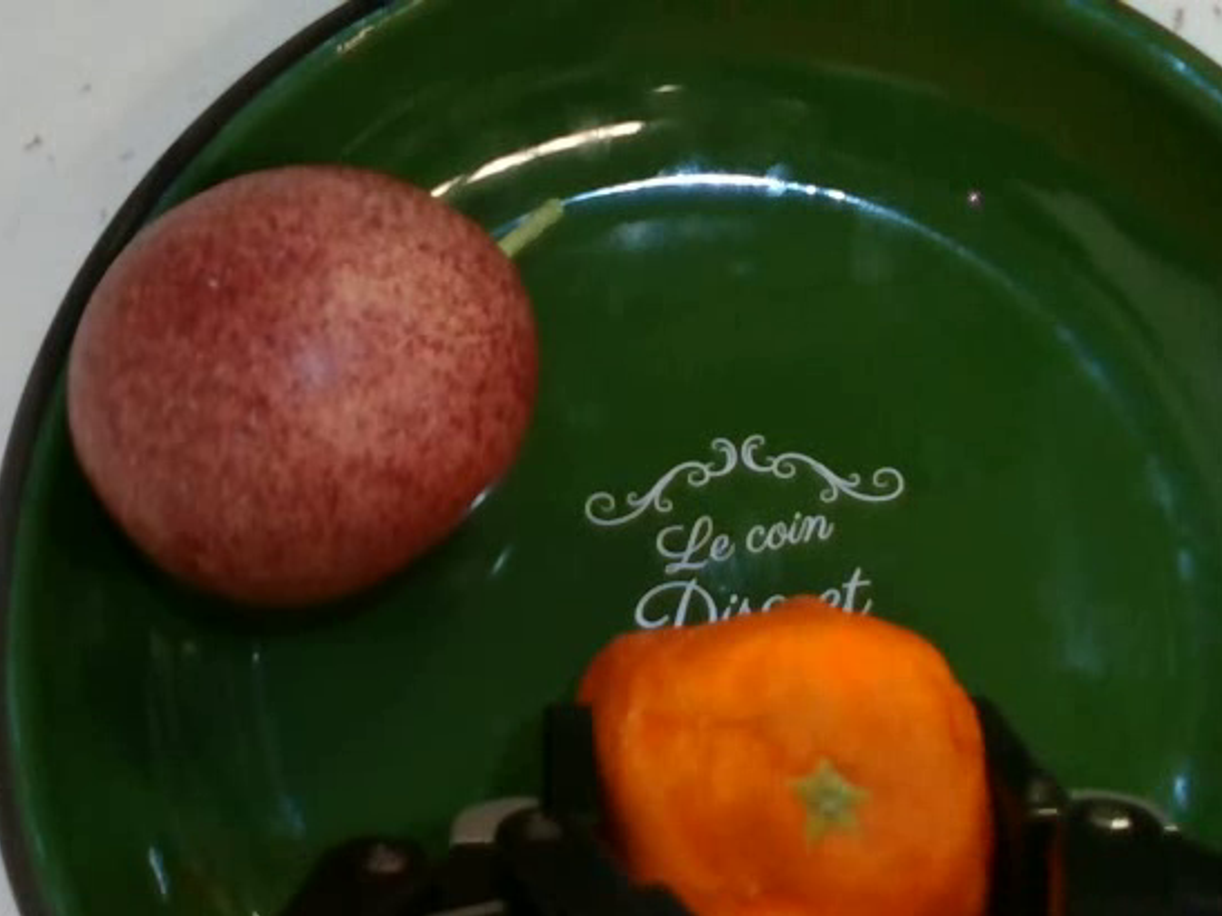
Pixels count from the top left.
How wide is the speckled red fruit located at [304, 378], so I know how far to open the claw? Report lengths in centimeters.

6.5 cm.

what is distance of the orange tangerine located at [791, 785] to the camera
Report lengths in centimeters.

15.7 cm.

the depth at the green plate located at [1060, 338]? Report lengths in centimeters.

23.6 cm.

